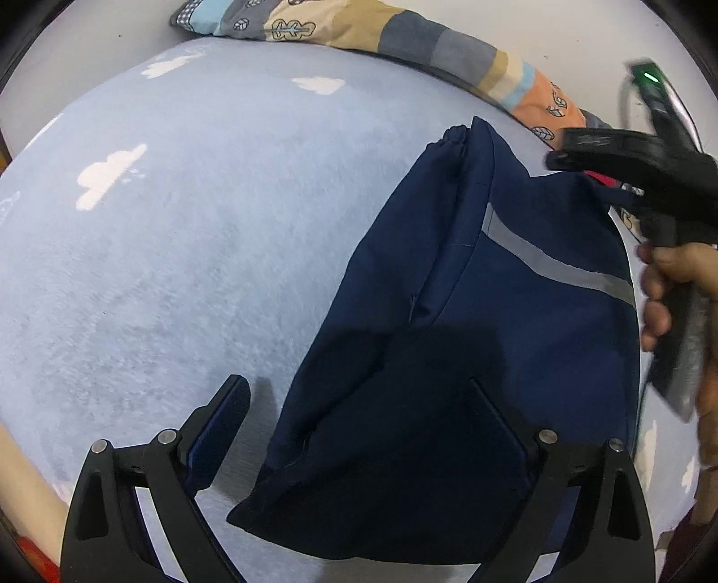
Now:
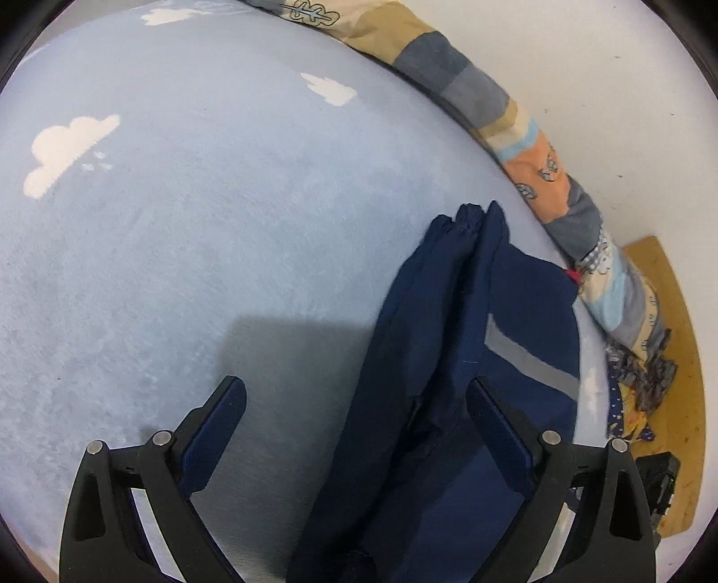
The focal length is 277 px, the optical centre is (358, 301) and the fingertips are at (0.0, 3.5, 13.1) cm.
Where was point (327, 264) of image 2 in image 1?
[322, 202]
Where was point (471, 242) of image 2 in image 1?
[458, 152]
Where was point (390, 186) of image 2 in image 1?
[381, 140]
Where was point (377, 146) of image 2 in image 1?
[367, 115]
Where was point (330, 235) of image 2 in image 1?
[324, 181]
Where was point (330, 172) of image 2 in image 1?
[321, 140]
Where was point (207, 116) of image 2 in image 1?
[213, 125]
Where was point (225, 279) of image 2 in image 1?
[236, 223]
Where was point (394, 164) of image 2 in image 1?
[385, 125]
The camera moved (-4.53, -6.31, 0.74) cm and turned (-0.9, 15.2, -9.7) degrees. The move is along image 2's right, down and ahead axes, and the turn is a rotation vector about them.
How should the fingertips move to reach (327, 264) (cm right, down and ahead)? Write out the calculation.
Match in image 1: (322, 202)
Lens distortion: too large to triangulate
Estimated depth ≈ 18.0 cm
Right of the camera = (x - centre x) * depth / focal length = (327 - 358) * 18.0 / 277 = -2.0 cm
Down from the camera = (y - centre y) * depth / focal length = (264 - 301) * 18.0 / 277 = -2.4 cm
From the fingertips = (right, down, depth) - fingertips = (-2.0, -2.4, 18.0) - (0.0, 3.5, 13.1) = (-2.0, -5.9, 4.9) cm
Between the fingers? no
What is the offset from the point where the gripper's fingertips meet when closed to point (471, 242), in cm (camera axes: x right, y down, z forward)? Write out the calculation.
Match in image 1: (458, 152)
Lens distortion: too large to triangulate
Estimated depth ≈ 20.8 cm
Right of the camera ≈ 9.2 cm
Down from the camera ≈ -4.8 cm
From the fingertips = (right, down, depth) - fingertips = (9.2, -4.8, 20.8) - (0.0, 3.5, 13.1) = (9.2, -8.3, 7.7) cm
Between the fingers? no
